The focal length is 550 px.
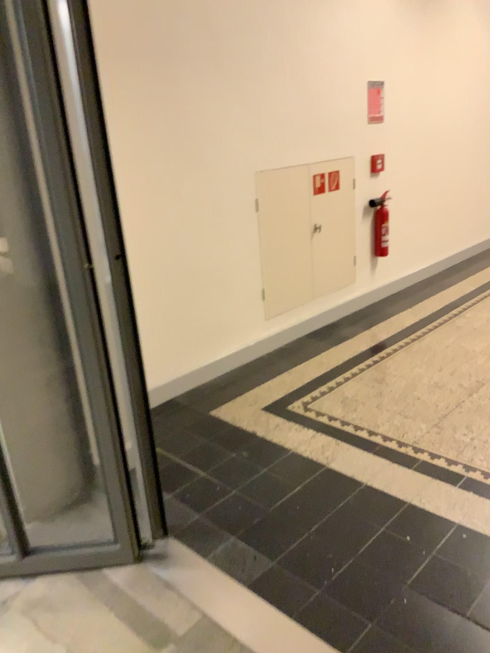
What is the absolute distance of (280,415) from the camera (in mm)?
2953

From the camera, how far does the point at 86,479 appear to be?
2178mm

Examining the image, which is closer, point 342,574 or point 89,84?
point 342,574

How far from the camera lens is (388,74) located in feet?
14.3

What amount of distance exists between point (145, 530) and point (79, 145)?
138cm

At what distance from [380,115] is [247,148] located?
1522 mm

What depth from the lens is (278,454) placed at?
2.60 m

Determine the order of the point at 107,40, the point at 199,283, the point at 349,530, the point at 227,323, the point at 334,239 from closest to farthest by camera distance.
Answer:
the point at 349,530 → the point at 107,40 → the point at 199,283 → the point at 227,323 → the point at 334,239

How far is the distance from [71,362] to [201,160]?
1777mm

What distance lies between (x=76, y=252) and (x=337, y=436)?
163 centimetres

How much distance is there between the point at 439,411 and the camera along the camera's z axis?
2.84m

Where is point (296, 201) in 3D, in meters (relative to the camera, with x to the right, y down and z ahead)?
(0.36, -0.82, 3.83)

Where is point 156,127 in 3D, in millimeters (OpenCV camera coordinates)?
(-467, -1015, 2902)

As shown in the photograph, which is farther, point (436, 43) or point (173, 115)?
point (436, 43)

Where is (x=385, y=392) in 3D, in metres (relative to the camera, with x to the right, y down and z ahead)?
(0.80, 0.42, 3.11)

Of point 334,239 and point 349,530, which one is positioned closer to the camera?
point 349,530

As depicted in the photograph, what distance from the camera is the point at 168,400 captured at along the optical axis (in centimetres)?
321

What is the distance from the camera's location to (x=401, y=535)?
2021 mm

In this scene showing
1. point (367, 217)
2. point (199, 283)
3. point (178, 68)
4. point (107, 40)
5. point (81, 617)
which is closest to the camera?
point (81, 617)

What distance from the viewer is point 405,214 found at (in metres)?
4.90

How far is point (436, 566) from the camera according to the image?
1.87m

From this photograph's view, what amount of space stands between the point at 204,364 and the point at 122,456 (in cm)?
155

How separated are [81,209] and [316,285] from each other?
2731 mm
